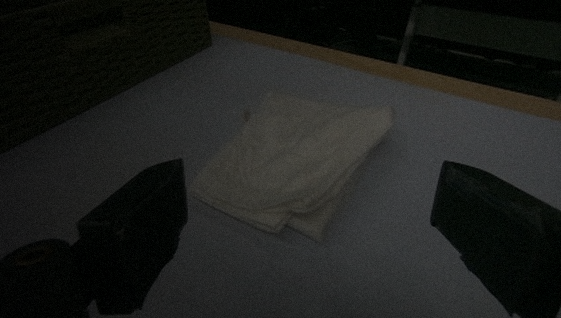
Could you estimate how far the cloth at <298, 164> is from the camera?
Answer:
10 in.
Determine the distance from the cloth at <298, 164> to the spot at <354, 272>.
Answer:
4 in.
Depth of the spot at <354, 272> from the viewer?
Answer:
8 in.
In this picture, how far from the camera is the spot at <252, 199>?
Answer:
9 in.
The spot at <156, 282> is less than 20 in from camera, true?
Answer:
Yes.
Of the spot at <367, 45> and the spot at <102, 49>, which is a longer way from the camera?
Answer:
The spot at <367, 45>.
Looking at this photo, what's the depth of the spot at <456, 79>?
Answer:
18 in.
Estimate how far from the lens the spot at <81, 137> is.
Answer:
13 in.
